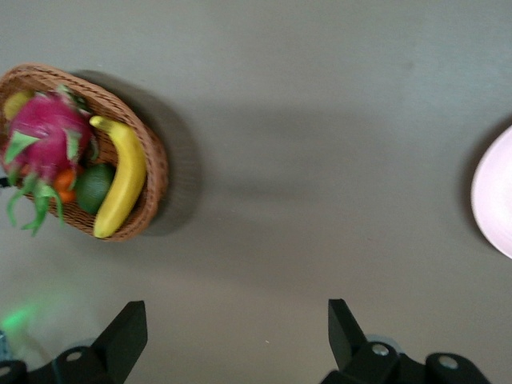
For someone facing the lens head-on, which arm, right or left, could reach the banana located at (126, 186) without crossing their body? Right
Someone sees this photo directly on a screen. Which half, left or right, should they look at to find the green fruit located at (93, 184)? Left
